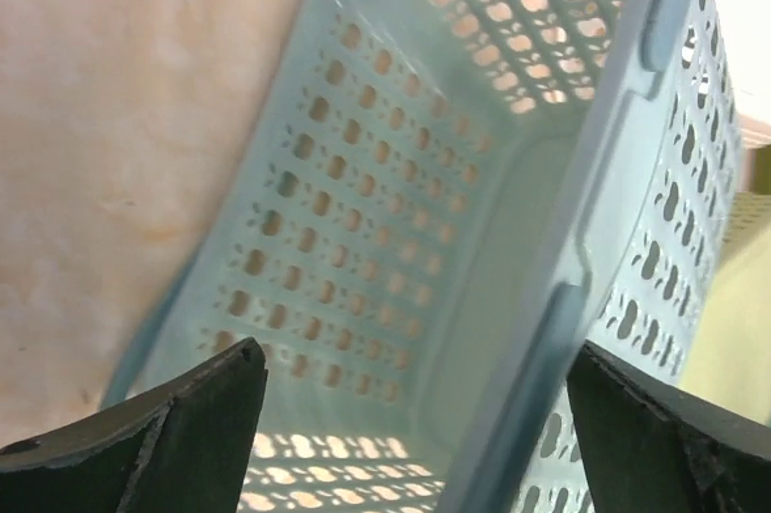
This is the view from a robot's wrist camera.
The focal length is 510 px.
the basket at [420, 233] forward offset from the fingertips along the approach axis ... 0.156 m
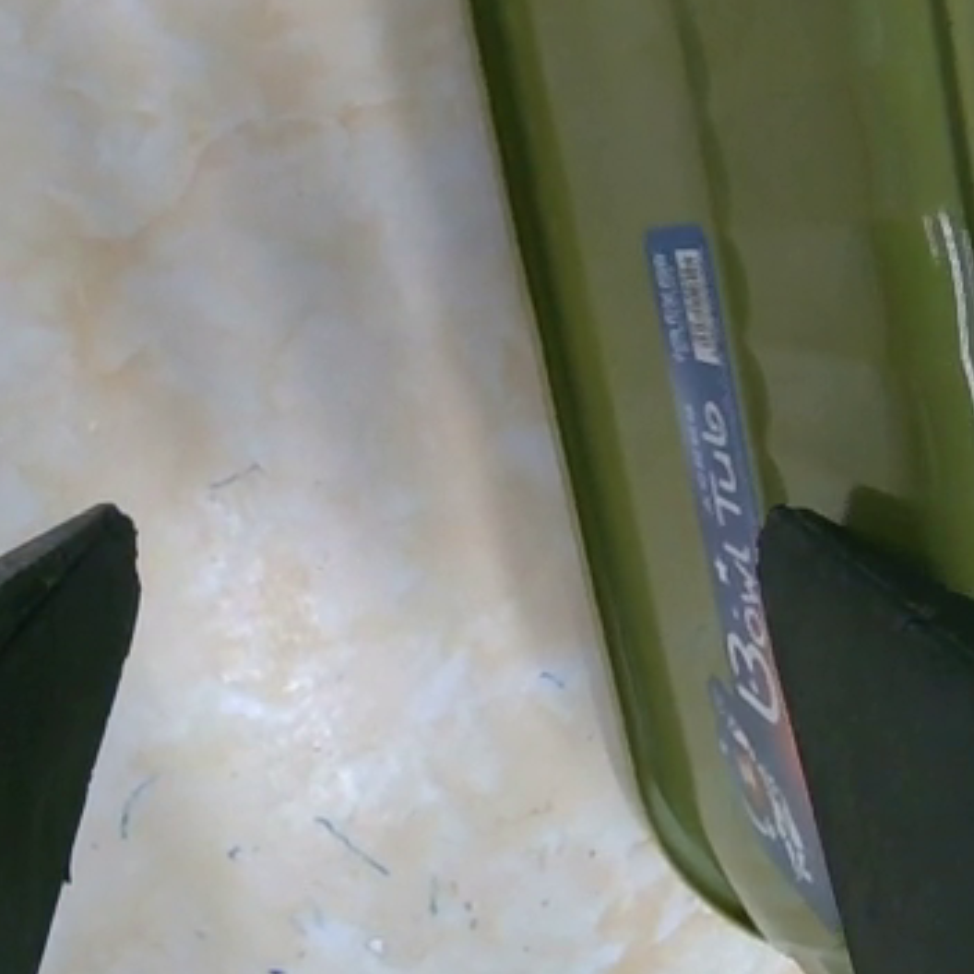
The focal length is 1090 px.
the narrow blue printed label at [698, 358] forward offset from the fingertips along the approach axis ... 0.034 m
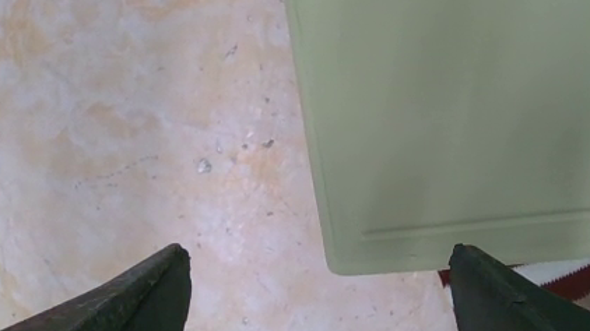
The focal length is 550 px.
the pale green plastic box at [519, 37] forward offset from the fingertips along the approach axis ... 0.058 m
